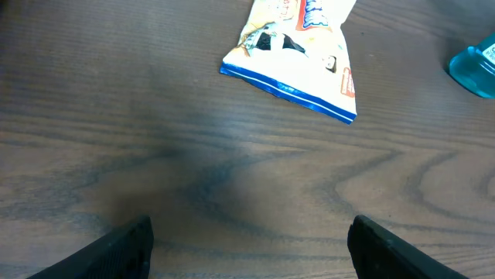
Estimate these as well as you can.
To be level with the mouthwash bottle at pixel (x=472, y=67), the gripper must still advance 26 centimeters.
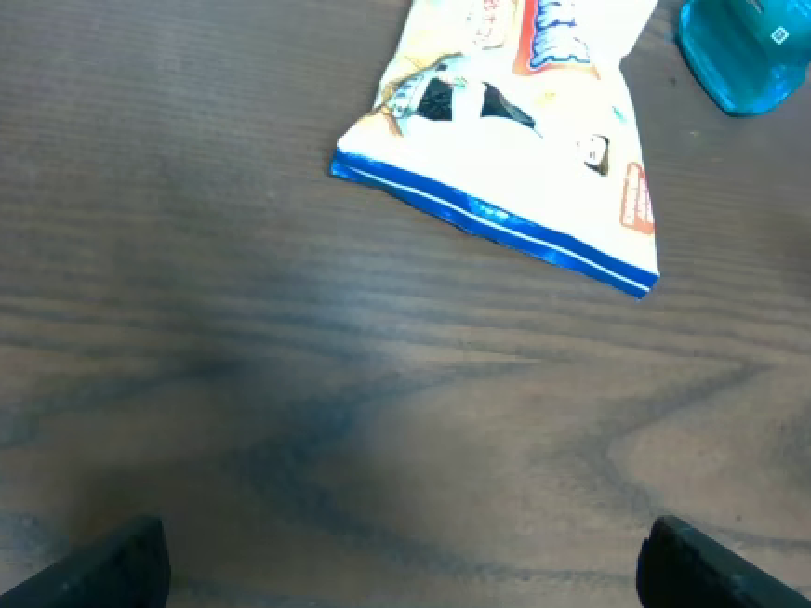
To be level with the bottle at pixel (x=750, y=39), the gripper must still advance 27 centimeters.
